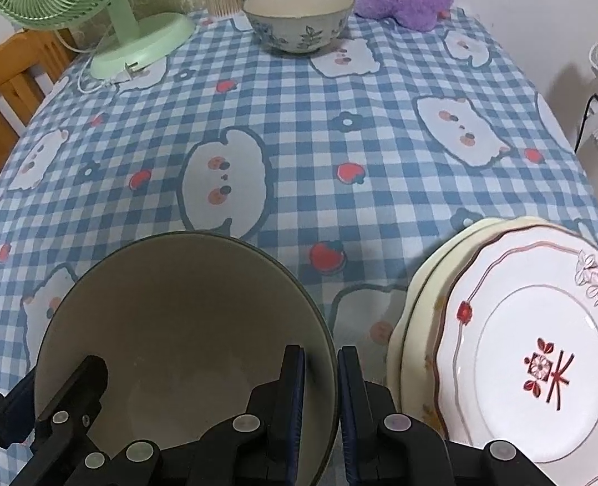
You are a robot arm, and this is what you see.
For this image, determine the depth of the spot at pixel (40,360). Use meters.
0.108 m.
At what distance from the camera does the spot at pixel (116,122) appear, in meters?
0.334 m.
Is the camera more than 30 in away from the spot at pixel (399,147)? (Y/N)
N.
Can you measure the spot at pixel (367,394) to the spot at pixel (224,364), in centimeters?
8.4 cm.
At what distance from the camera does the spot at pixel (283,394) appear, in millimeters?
87 mm.
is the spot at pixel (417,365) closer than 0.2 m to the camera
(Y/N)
Y.
